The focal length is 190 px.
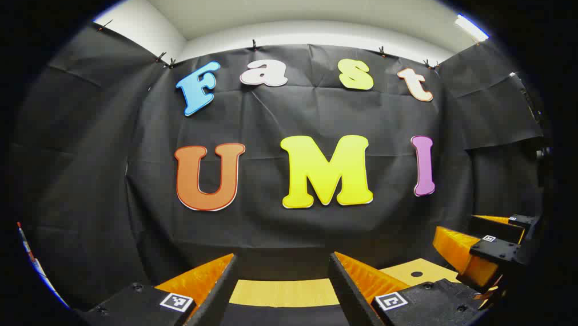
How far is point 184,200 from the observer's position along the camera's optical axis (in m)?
0.552

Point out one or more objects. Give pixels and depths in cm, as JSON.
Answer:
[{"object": "pale table", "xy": [282, 293], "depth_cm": 44.3}, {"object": "jeans", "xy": [282, 321], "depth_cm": 28.2}]

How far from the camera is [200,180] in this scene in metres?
0.571

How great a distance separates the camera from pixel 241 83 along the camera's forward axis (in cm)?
64.7

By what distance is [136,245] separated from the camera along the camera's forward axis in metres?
0.527

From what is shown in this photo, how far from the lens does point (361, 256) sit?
0.534m

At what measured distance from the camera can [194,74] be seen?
2.165ft

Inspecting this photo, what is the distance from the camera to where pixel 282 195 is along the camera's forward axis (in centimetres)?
55.6

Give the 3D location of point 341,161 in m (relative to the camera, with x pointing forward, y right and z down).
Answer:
(0.580, 0.169, -0.009)

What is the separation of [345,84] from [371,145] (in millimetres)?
295

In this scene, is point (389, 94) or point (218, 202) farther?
point (389, 94)

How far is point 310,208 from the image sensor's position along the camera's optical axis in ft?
1.795

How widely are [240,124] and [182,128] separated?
0.245 m

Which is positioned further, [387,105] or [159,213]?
[387,105]

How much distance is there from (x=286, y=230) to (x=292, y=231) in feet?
0.061

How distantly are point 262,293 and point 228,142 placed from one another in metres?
0.582

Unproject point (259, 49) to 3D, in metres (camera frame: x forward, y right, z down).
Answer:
(0.693, -0.130, -0.604)

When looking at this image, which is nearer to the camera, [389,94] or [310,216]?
[310,216]
